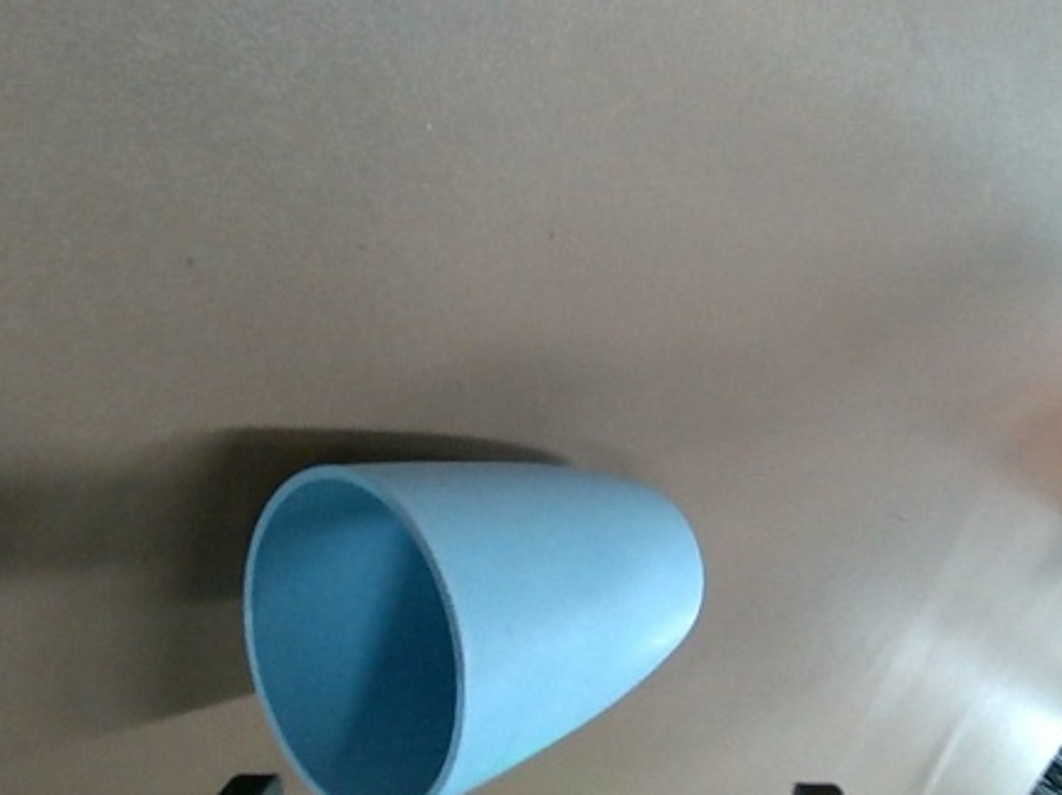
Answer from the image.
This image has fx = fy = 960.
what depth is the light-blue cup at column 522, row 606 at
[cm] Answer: 18.0
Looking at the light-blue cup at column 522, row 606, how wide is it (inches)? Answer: 2.5
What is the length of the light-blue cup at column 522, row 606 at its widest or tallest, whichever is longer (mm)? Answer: 98
